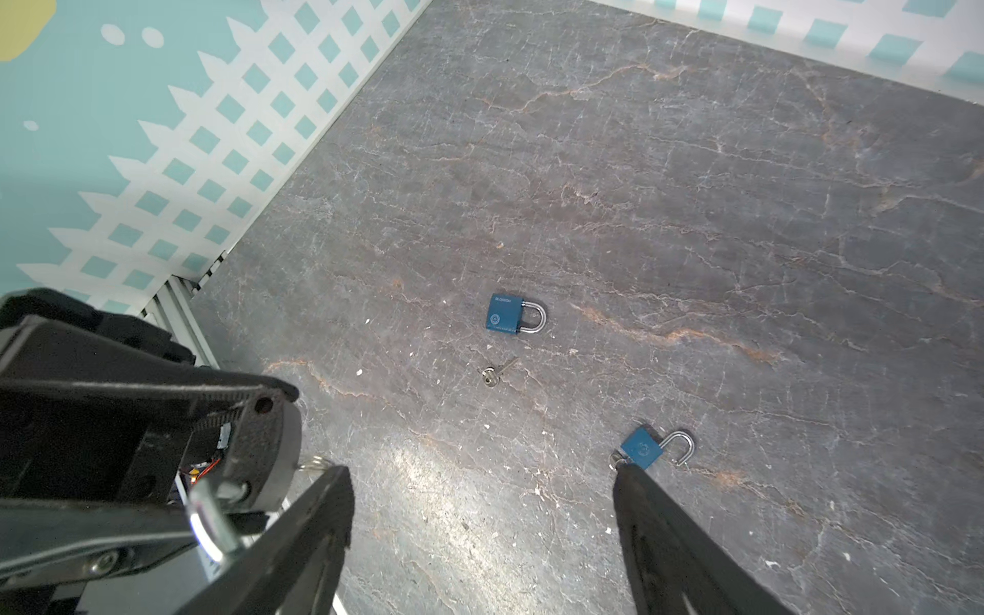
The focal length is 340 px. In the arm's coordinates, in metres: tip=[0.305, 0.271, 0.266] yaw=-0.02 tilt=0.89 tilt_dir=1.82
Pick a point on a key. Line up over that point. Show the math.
Key: at (493, 372)
Going straight down, the gripper lands at: (565, 454)
Error right in the picture ≈ -0.067 m
Error up in the picture ≈ 0.075 m
Picture right, in the arm's axes = (cos(yaw), sin(yaw)) = (cos(-0.02), sin(-0.02)) = (1.000, -0.020)
Picture up, in the arm's axes = (-sin(yaw), cos(yaw)) = (0.020, 1.000)
Move = error right * picture right + error up * picture up = -0.067 * (1.000, -0.020) + 0.075 * (0.020, 1.000) = (-0.066, 0.076) m
Goal = tip + move = (0.305, 0.271) + (-0.066, 0.076) = (0.239, 0.347) m
Distance to move = sqrt((-0.066)^2 + 0.076^2) = 0.101 m
Lined up before the move (within 0.02 m)? 0.101 >= 0.02, so no
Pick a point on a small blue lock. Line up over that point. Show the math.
Small blue lock: at (640, 447)
Going straight down, the gripper lands at: (565, 454)
Error right in the picture ≈ 0.065 m
Error up in the picture ≈ 0.006 m
Picture right, in the arm's axes = (cos(yaw), sin(yaw)) = (cos(-0.02), sin(-0.02)) = (1.000, -0.020)
Picture up, in the arm's axes = (-sin(yaw), cos(yaw)) = (0.020, 1.000)
Move = error right * picture right + error up * picture up = 0.065 * (1.000, -0.020) + 0.006 * (0.020, 1.000) = (0.065, 0.005) m
Goal = tip + move = (0.305, 0.271) + (0.065, 0.005) = (0.370, 0.276) m
Distance to move = sqrt(0.065^2 + 0.005^2) = 0.065 m
Lined up before the move (within 0.02 m)? 0.065 >= 0.02, so no
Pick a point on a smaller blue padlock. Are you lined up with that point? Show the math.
Smaller blue padlock: at (507, 306)
Going straight down, the gripper lands at: (565, 454)
Error right in the picture ≈ -0.046 m
Error up in the picture ≈ 0.137 m
Picture right, in the arm's axes = (cos(yaw), sin(yaw)) = (cos(-0.02), sin(-0.02)) = (1.000, -0.020)
Picture up, in the arm's axes = (-sin(yaw), cos(yaw)) = (0.020, 1.000)
Move = error right * picture right + error up * picture up = -0.046 * (1.000, -0.020) + 0.137 * (0.020, 1.000) = (-0.043, 0.138) m
Goal = tip + move = (0.305, 0.271) + (-0.043, 0.138) = (0.262, 0.409) m
Distance to move = sqrt((-0.043)^2 + 0.138^2) = 0.145 m
Lined up (within 0.02 m)? 0.145 >= 0.02, so no
